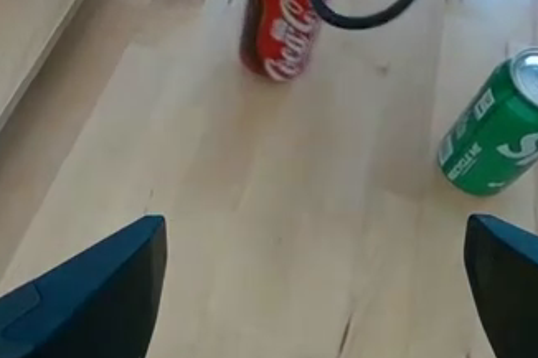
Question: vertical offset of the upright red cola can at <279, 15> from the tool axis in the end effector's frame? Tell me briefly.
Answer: Just 8 millimeters up.

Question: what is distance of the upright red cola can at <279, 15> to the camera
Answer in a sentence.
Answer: It's 410 millimeters away.

